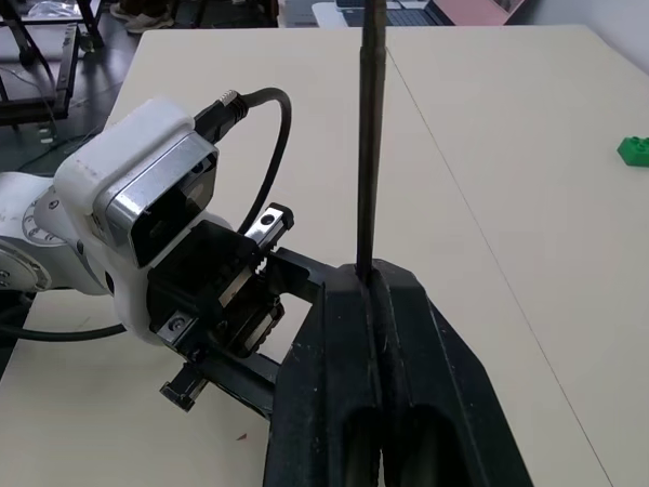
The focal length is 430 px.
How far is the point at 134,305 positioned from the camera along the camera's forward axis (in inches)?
7.11

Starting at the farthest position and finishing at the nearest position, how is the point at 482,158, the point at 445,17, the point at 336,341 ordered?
the point at 445,17, the point at 482,158, the point at 336,341

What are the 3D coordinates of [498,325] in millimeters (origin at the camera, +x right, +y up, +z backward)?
(139, -65, -342)

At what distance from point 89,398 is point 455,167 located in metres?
0.406

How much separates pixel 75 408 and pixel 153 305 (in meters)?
0.154

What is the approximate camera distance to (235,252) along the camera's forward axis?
7.12 inches

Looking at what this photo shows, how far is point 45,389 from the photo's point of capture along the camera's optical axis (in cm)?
28.4

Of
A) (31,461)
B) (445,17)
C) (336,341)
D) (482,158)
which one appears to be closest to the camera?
(336,341)

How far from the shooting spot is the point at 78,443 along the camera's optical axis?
0.264 metres

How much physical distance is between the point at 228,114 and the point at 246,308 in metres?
0.088

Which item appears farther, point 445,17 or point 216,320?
point 445,17

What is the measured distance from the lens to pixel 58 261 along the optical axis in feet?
0.712

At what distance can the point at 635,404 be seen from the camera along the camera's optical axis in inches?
12.07

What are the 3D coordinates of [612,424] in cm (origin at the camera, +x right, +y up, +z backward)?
(19.9, -12.5, -29.5)

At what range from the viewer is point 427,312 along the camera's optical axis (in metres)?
0.072

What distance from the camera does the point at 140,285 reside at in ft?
0.577

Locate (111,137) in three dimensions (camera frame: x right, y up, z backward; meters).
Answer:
(-0.068, 0.034, -0.135)

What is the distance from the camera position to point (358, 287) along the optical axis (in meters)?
0.078

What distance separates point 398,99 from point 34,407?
0.510m

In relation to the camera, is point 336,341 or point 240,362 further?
point 240,362

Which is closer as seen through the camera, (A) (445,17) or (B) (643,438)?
(B) (643,438)

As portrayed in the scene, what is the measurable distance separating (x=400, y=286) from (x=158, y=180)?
3.69 inches

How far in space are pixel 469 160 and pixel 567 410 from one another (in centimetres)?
28.2
